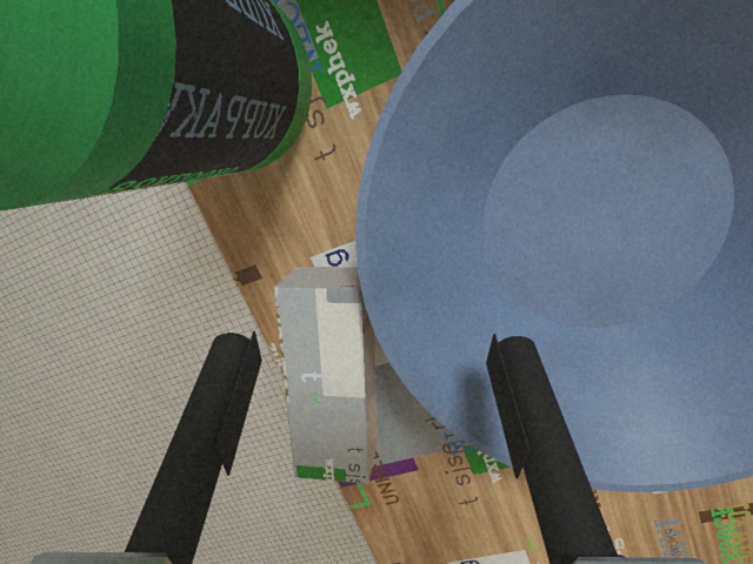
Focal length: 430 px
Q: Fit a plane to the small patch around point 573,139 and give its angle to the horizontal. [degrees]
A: Roughly 0°
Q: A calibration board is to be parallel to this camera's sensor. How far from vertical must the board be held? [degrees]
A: Roughly 70°
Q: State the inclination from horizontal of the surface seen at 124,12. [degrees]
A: Roughly 90°
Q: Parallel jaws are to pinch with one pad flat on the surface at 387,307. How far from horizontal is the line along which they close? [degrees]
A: Roughly 40°
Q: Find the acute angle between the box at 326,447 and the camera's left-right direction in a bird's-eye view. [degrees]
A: Roughly 88°
